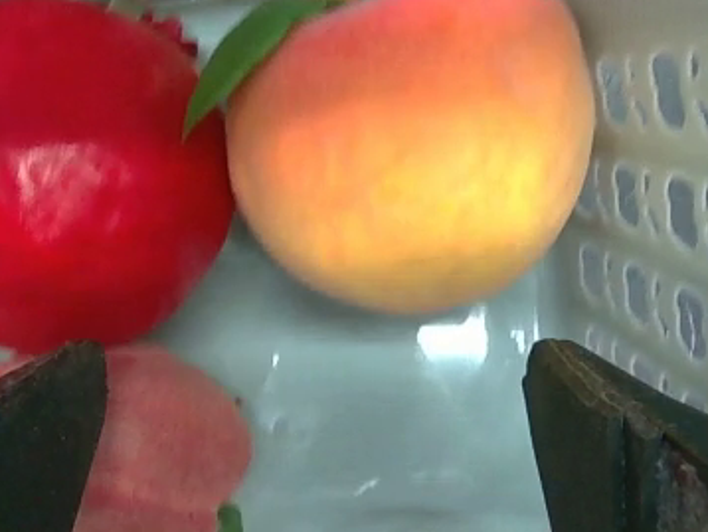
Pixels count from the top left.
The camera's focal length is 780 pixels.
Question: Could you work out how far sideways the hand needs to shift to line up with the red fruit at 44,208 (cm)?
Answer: It's 4.8 centimetres to the left.

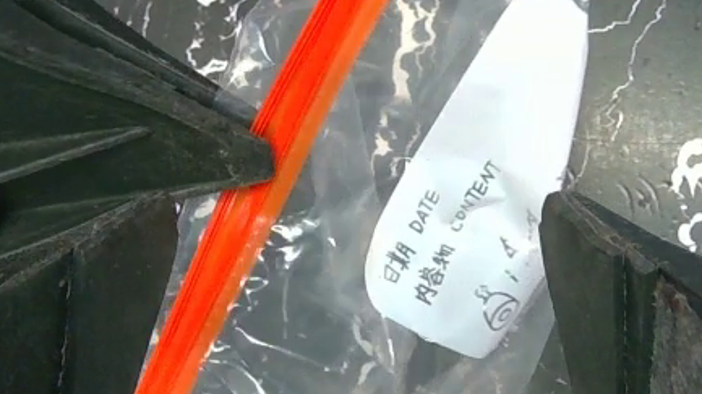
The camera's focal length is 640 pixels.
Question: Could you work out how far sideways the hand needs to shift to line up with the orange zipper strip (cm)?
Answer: It's 2.1 centimetres to the left.

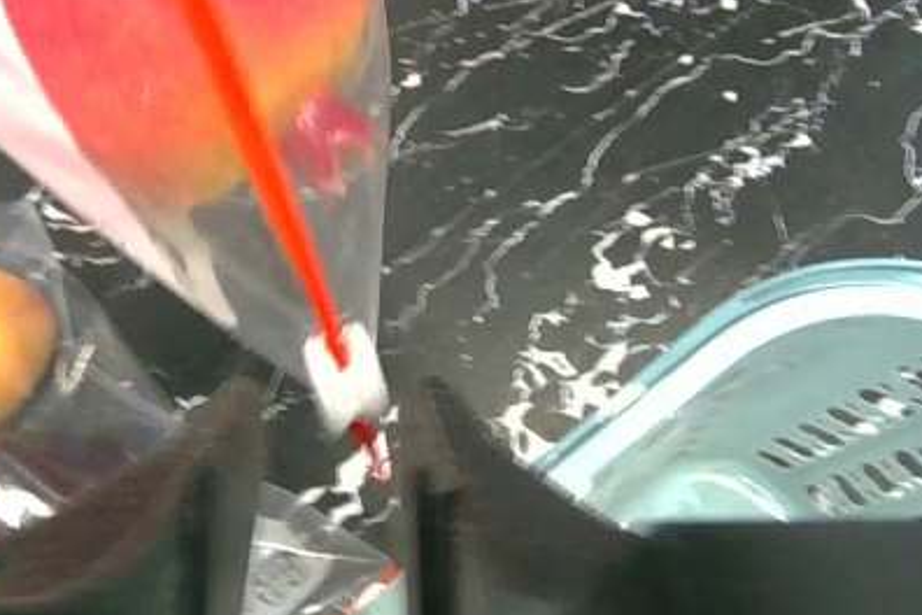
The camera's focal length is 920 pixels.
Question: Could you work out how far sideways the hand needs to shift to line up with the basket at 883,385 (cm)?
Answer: It's 14.5 centimetres to the right.

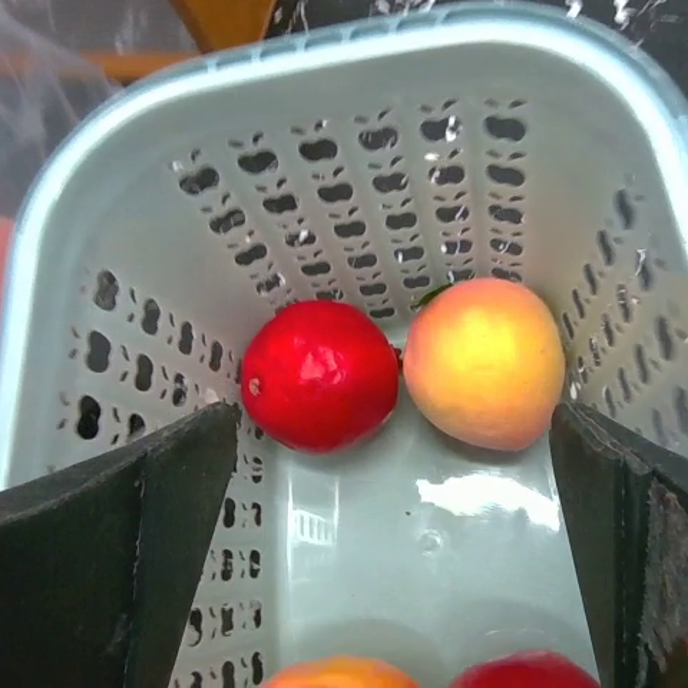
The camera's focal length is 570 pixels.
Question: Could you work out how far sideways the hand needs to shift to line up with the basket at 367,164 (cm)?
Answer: It's 1.1 centimetres to the left.

